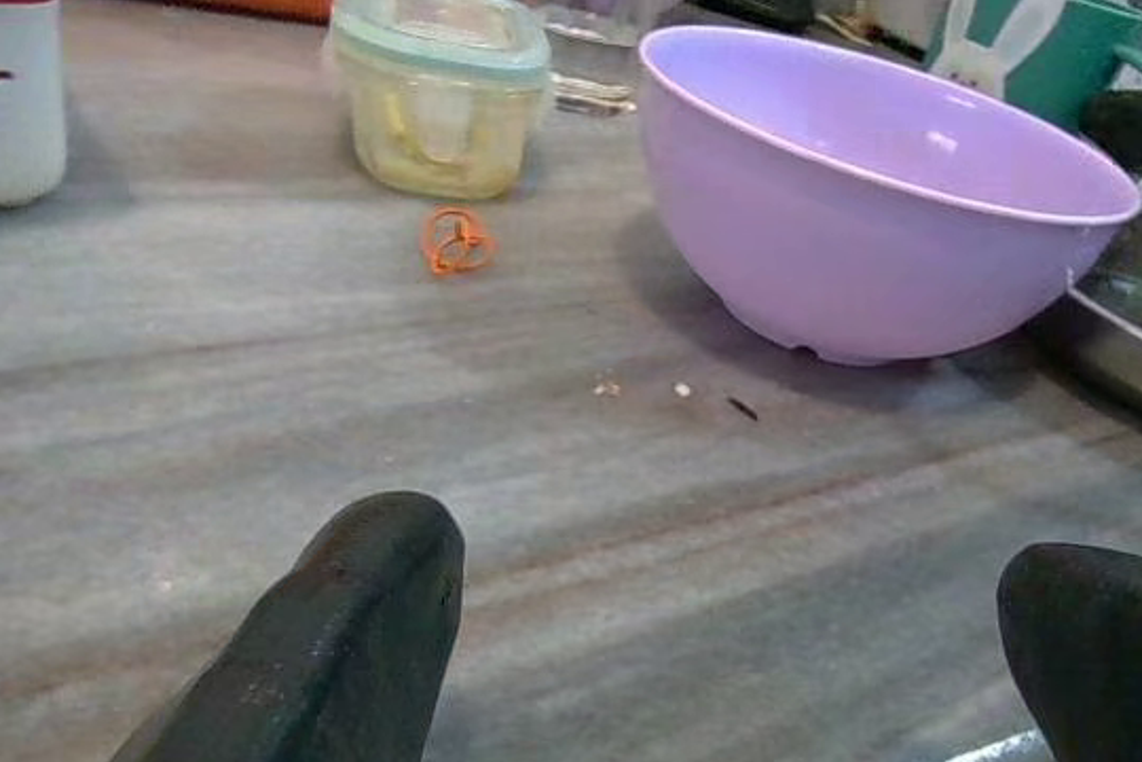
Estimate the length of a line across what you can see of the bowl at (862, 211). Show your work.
True span ≈ 11.8 cm
Opposite edges: (644, 139), (1069, 281)
Apparent span = √((1069 - 644)² + (281 - 139)²) = 448 px
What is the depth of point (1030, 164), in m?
0.283
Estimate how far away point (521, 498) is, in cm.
17.9
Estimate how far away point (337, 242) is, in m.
0.245
